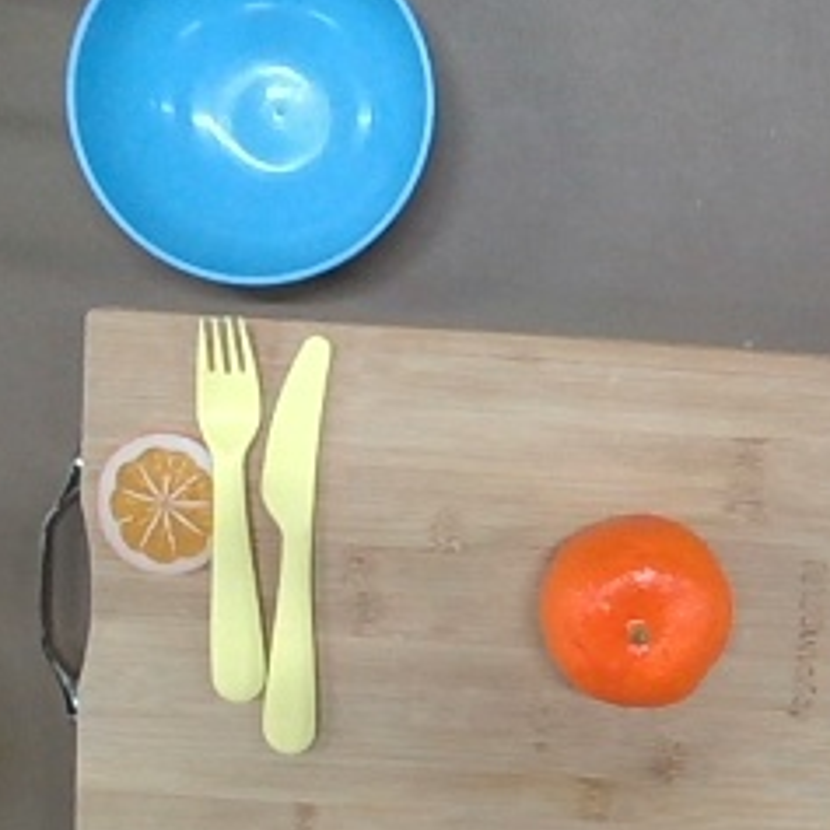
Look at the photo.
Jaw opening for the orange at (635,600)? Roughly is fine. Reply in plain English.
For the orange at (635,600), the width is 7 cm.

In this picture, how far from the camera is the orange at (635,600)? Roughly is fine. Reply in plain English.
The orange at (635,600) has a depth from the camera of 50 cm.

